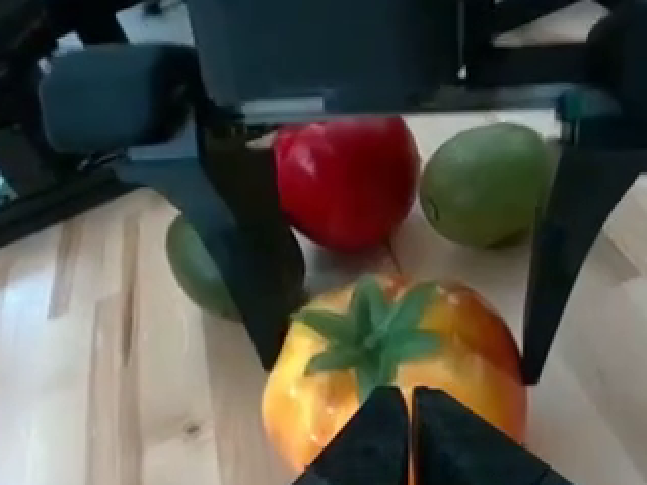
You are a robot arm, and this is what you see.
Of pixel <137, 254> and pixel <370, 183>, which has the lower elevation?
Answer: Pixel <137, 254> is lower.
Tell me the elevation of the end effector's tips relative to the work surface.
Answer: I'd estimate 4 inches.
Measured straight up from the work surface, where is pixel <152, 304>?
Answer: Its height is 0 inches.
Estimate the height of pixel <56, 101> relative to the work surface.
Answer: It's 5 inches up.
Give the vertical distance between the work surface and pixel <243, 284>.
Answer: It's 3 inches up.
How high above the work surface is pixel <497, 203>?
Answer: Its height is 1 inch.
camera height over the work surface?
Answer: The camera is at 8 inches.
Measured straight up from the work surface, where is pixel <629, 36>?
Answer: It's 5 inches up.
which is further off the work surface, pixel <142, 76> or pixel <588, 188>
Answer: It's pixel <142, 76>.
